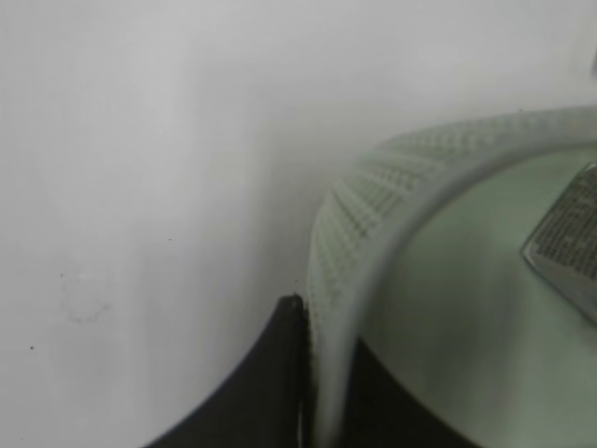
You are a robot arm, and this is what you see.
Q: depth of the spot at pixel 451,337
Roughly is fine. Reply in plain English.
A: 7 inches, roughly.
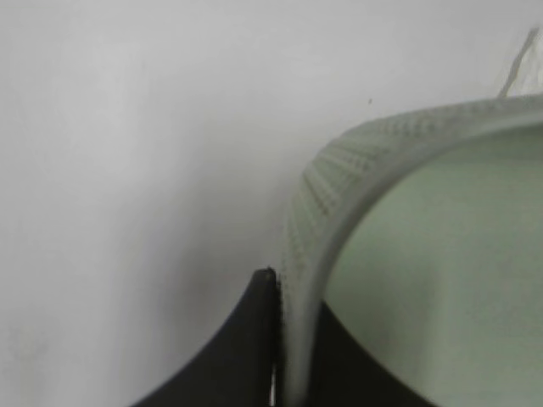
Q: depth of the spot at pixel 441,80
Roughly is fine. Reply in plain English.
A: 11 inches, roughly.
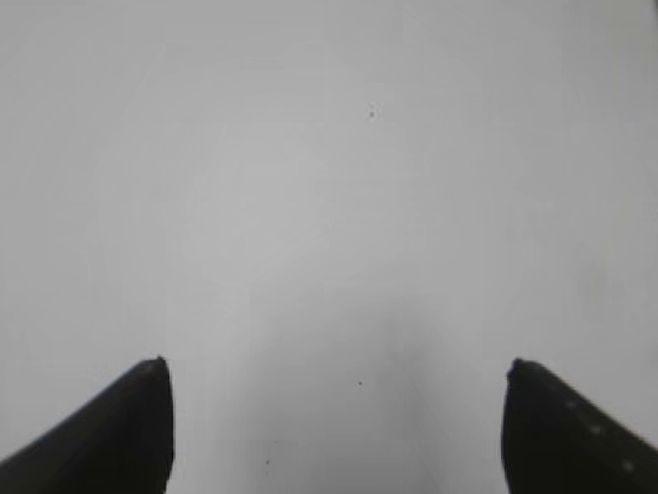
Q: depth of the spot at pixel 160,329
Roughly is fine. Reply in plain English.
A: 13 inches, roughly.
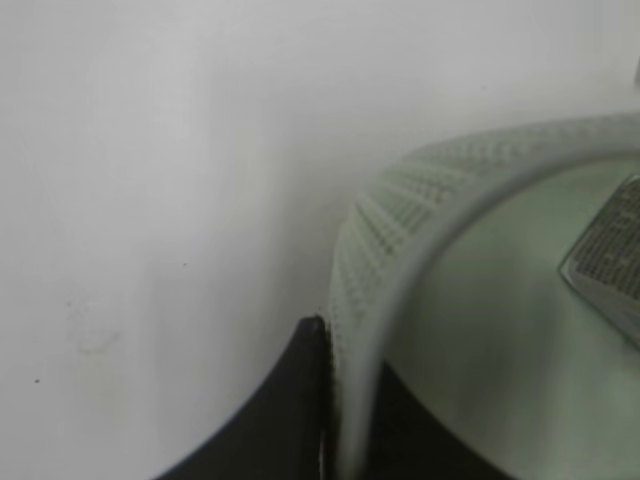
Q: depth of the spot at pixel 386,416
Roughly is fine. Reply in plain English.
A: 3 inches, roughly.
